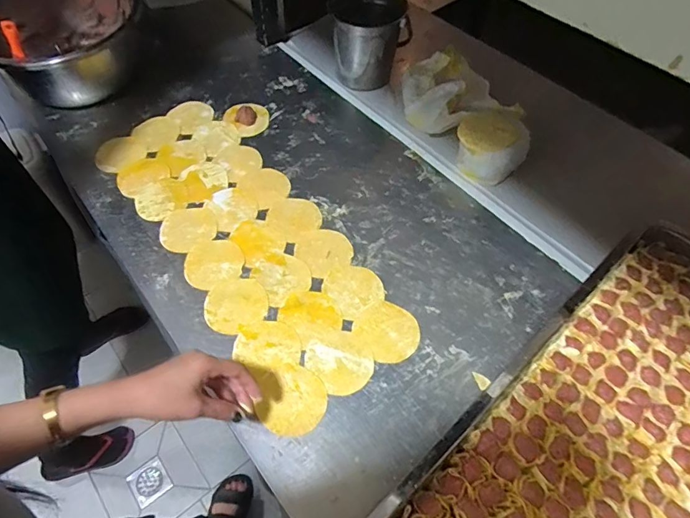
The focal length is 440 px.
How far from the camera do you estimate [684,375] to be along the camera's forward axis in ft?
1.758

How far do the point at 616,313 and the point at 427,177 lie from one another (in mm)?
319

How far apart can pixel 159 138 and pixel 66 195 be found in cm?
81.5

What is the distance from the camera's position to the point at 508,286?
0.627 metres

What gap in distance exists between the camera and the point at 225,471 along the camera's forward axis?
1205mm

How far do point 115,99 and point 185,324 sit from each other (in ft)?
1.663

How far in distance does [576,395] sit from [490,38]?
4.395 feet

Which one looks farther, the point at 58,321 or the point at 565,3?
the point at 58,321

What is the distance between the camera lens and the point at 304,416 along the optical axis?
1.703 feet

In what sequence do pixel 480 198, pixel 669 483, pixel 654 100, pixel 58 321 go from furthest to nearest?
1. pixel 654 100
2. pixel 58 321
3. pixel 480 198
4. pixel 669 483

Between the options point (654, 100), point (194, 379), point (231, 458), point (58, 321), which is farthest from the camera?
point (654, 100)

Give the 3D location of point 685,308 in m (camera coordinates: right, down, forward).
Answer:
(0.415, 0.061, 0.580)

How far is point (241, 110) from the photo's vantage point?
0.785 metres

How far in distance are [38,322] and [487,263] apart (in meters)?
0.801

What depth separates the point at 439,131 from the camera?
76.5cm

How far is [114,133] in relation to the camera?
0.765m

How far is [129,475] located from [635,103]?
2.525 m

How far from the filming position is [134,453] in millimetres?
1221

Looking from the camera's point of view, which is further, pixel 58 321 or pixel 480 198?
pixel 58 321

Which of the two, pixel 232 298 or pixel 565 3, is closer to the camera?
pixel 565 3

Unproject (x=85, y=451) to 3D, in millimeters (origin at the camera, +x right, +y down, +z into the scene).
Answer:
(-699, 517, 1142)

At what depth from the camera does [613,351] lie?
0.546 meters

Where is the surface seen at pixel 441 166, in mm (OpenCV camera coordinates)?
(159, -153, 757)
